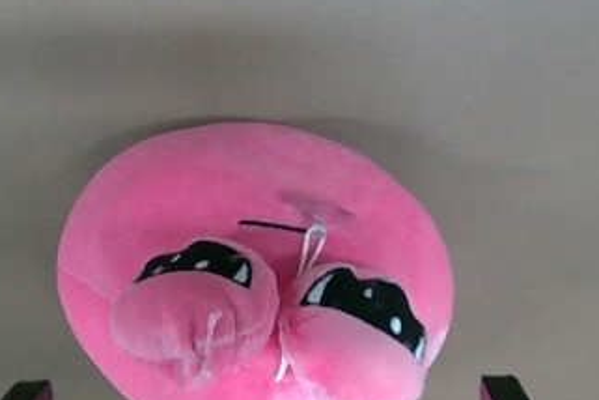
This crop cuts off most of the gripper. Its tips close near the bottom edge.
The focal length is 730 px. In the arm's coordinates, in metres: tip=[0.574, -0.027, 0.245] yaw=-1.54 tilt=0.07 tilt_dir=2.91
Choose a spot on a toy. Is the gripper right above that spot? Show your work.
Toy: at (256, 283)
Going straight down, the gripper lands at: (292, 214)
Error right in the picture: about -0.010 m
Error up in the picture: about -0.008 m
Picture right, in the arm's axes = (cos(yaw), sin(yaw)) = (cos(-1.54), sin(-1.54)) = (0.031, -1.000)
Picture up, in the arm's axes = (-sin(yaw), cos(yaw)) = (1.000, 0.031)
Move = error right * picture right + error up * picture up = -0.010 * (0.031, -1.000) + (-0.008) * (1.000, 0.031) = (-0.008, 0.010) m
Target = tip + move = (0.574, -0.027) + (-0.008, 0.010) = (0.566, -0.017) m
Length of the move = sqrt((-0.008)^2 + 0.010^2) = 0.013 m
Lined up (within 0.02 m)? 0.013 < 0.02, so yes
